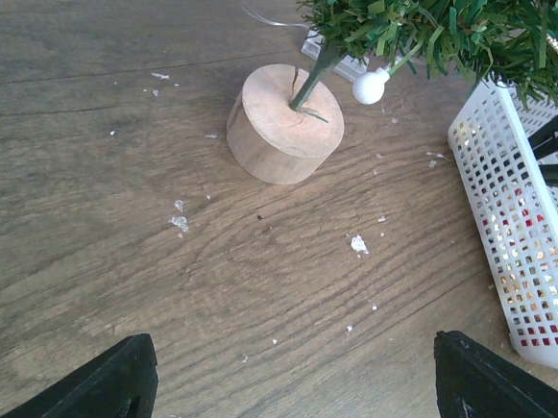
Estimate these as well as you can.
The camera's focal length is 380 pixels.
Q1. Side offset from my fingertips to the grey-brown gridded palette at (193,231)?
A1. I'd need a view that shows the grey-brown gridded palette, and this one doesn't.

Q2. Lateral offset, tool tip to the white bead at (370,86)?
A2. right by 37mm

